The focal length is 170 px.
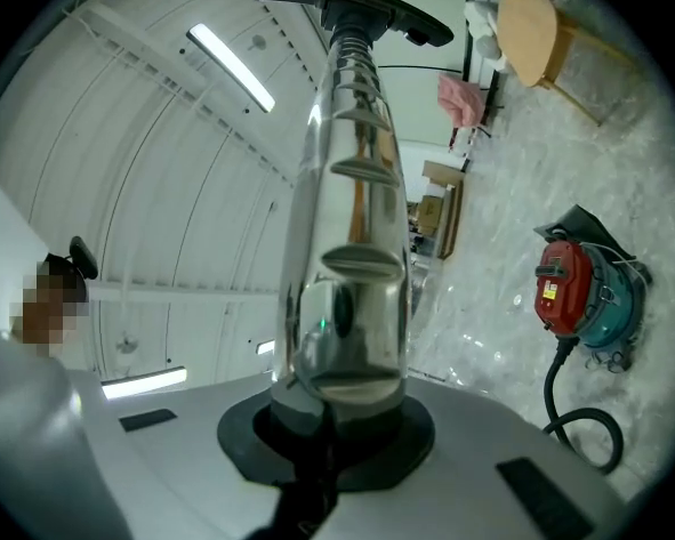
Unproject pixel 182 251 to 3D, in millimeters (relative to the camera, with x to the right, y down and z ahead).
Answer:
(-1569, -205, 1384)

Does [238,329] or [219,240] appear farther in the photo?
[238,329]

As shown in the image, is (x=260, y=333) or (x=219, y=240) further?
(x=260, y=333)

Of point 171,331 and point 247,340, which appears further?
point 247,340

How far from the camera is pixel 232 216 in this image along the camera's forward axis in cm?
184.6

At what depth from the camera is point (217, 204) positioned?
1.624 meters

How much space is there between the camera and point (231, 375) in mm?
2363

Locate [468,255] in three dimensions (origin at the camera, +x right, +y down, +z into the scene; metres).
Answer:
(1.981, -0.241, 2.282)

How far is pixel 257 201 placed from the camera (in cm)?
212.3

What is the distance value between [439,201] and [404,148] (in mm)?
1794

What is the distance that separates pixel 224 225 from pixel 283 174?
1.213 m

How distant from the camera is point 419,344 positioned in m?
3.467

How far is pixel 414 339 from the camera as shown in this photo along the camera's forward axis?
3833 mm

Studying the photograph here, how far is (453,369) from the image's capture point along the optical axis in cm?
156.3

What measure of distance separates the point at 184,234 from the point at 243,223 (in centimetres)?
77.5

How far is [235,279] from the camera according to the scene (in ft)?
6.997

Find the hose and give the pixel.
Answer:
(548,384)

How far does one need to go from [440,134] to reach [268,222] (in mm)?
3685
